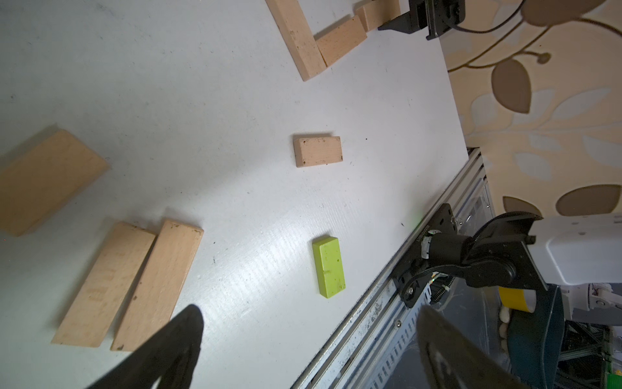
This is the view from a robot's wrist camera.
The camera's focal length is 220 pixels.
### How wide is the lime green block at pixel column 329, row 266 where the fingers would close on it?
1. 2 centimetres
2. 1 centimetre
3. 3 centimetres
3

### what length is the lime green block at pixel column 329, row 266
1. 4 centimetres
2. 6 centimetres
2

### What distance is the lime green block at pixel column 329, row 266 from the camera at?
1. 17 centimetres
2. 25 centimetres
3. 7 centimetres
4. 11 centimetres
2

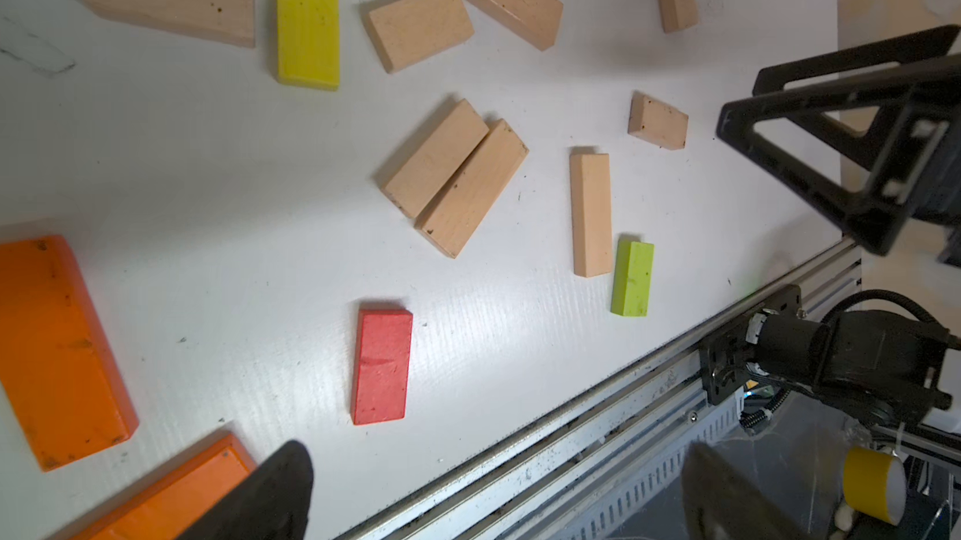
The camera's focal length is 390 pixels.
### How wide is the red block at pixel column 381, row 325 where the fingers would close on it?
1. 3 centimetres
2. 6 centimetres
1

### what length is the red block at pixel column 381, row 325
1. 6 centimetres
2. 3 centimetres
1

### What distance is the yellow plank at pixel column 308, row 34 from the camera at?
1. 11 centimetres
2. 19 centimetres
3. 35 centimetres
2

